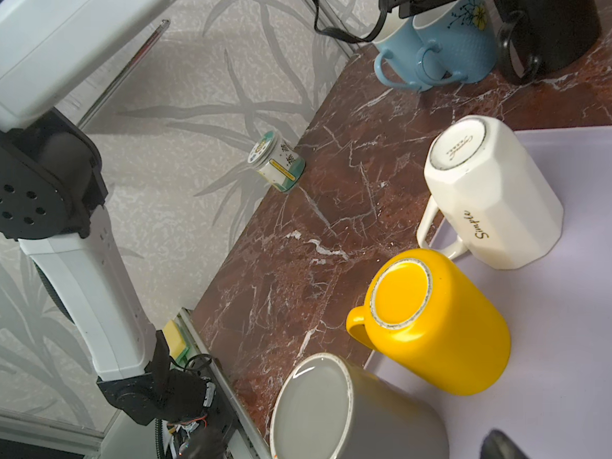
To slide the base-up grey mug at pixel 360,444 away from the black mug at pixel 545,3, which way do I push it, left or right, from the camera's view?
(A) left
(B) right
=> A
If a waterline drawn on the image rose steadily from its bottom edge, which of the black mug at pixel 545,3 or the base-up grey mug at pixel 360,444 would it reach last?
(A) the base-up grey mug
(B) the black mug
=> B
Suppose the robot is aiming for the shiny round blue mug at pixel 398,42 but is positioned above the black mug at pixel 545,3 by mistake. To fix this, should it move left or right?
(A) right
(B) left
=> B
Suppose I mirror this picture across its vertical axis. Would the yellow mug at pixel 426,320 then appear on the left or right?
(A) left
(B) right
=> A
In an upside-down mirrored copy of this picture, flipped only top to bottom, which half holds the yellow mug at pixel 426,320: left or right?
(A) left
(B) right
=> B
